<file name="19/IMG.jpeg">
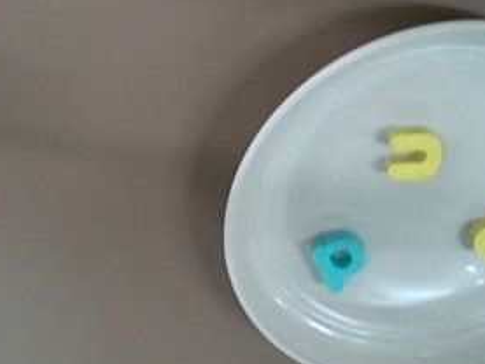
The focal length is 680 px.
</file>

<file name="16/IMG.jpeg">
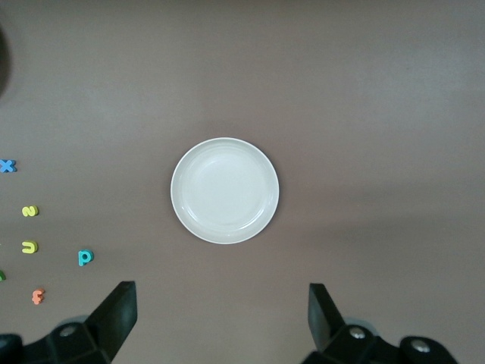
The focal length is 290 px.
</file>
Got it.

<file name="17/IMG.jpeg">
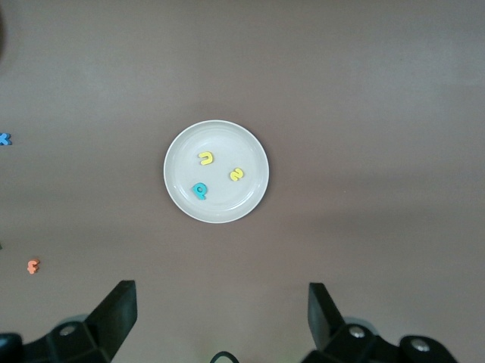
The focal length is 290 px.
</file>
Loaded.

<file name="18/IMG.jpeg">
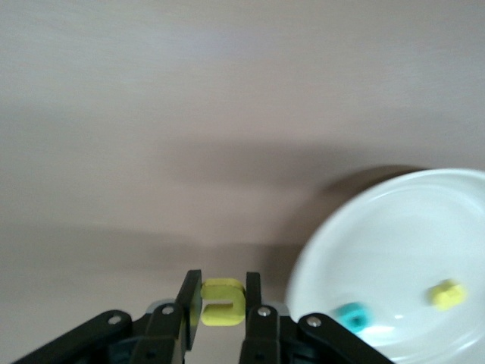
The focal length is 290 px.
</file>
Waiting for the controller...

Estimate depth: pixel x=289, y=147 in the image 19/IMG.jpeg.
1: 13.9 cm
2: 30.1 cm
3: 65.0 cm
2: 30.1 cm
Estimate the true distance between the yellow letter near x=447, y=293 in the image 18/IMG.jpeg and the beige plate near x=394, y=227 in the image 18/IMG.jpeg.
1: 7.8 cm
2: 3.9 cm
1: 7.8 cm
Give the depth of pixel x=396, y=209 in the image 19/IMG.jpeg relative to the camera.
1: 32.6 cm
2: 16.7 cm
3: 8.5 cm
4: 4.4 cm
1: 32.6 cm
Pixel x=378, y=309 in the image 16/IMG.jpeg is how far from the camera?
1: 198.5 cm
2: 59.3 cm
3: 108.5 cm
2: 59.3 cm
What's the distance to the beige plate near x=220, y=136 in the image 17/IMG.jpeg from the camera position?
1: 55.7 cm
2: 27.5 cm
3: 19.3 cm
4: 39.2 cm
1: 55.7 cm
